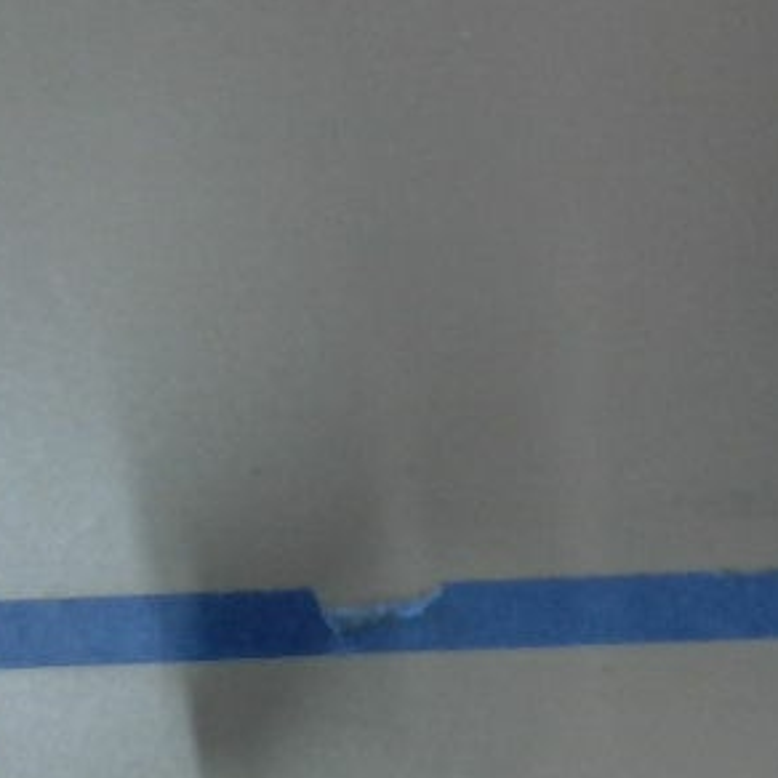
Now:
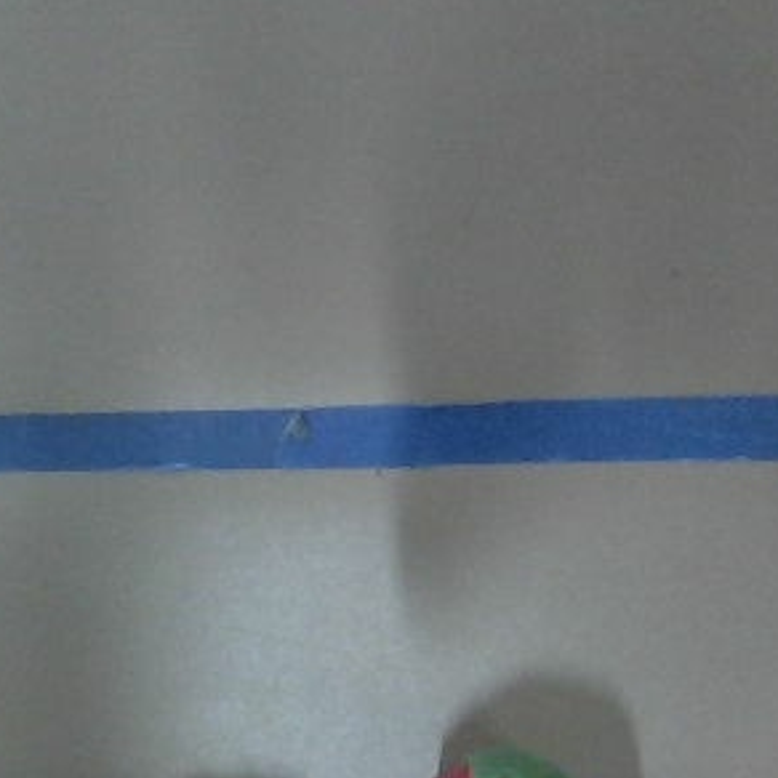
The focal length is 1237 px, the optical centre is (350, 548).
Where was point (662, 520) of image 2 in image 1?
out of view
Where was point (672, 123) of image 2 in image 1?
out of view
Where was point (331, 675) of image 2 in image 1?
out of view
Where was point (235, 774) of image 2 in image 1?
out of view
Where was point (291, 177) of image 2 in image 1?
out of view
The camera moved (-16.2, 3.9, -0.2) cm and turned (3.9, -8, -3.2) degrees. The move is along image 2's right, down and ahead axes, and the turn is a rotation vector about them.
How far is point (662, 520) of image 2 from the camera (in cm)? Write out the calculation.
Same point in image 1: out of view, so can't triangulate
Estimated depth ~ 18.9 cm
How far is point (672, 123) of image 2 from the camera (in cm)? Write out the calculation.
Same point in image 1: out of view, so can't triangulate
Estimated depth ~ 17.4 cm
